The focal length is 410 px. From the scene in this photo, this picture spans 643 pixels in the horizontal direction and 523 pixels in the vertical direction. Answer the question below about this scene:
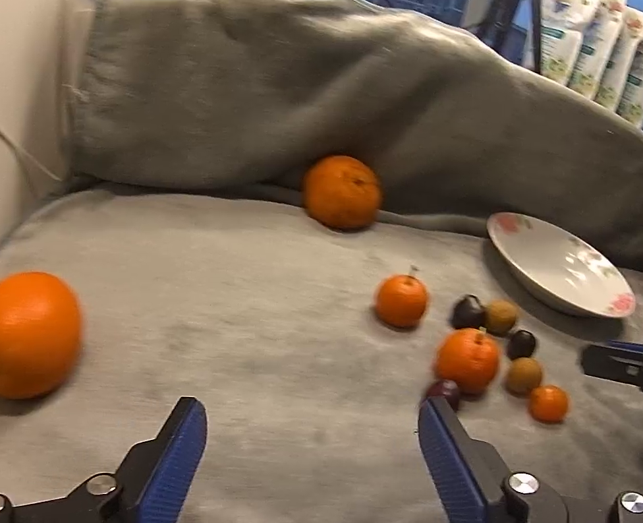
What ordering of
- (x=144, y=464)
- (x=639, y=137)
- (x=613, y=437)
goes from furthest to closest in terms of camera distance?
(x=639, y=137), (x=613, y=437), (x=144, y=464)

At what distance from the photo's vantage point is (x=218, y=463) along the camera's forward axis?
163 millimetres

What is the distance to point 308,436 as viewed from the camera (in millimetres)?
187

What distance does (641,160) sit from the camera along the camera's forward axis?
0.389 meters

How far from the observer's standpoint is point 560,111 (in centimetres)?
36.0

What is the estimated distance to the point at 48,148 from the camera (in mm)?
334

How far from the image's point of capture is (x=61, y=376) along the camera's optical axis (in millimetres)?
170

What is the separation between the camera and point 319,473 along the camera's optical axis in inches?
6.64

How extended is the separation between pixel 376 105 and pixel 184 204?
0.198 metres

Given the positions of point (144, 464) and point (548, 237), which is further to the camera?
point (548, 237)

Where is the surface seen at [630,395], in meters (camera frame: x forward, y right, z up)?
(0.248, 0.257, -0.103)

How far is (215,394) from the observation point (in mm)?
198

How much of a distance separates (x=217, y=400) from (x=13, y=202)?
0.913 feet

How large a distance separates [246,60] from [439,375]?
300 mm

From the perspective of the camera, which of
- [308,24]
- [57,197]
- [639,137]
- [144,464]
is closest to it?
[144,464]

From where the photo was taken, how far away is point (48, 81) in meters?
0.303

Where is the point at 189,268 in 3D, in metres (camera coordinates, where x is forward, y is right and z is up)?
(0.283, -0.095, -0.004)

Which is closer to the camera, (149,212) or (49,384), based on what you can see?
(49,384)

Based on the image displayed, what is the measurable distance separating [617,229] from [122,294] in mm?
574

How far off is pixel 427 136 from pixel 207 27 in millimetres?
233

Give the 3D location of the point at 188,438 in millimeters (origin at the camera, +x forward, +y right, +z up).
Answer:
(95, -35, -46)

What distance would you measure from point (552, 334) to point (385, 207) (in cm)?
21.3
